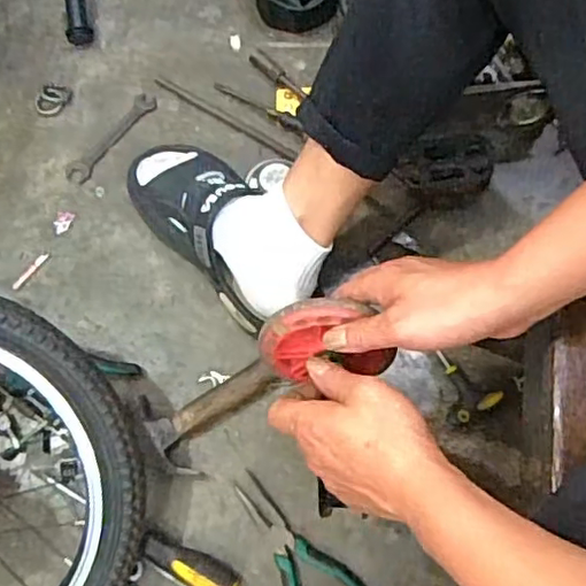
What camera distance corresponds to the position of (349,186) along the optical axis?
611 mm

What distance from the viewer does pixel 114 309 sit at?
76.2 centimetres

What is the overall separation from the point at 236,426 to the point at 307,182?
0.896 feet

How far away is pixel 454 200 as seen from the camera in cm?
77.9

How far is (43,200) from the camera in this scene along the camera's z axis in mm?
800

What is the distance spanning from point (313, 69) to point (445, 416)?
45.9 cm

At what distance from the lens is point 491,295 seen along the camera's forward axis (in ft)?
1.39

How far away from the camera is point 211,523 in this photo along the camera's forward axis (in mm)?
686

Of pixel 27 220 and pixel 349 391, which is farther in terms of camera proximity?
pixel 27 220

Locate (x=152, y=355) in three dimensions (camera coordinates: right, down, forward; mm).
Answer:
(-155, 69, 742)

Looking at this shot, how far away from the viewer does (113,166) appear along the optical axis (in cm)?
81.8

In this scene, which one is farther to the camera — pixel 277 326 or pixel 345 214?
pixel 345 214

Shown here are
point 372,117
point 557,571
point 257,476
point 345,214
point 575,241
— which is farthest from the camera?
point 257,476

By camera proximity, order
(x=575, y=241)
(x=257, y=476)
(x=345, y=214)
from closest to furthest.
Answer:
(x=575, y=241) < (x=345, y=214) < (x=257, y=476)

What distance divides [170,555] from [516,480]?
13.96 inches

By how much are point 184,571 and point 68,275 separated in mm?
350

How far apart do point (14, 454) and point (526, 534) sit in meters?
0.54

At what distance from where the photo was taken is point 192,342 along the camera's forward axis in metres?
0.75

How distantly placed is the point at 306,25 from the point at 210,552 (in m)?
0.65

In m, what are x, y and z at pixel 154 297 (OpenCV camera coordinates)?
(-0.158, 0.004, 0.769)

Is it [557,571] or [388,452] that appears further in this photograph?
[388,452]

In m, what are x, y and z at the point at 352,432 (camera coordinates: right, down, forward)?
(0.038, 0.089, 0.433)

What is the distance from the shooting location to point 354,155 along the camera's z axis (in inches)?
23.13
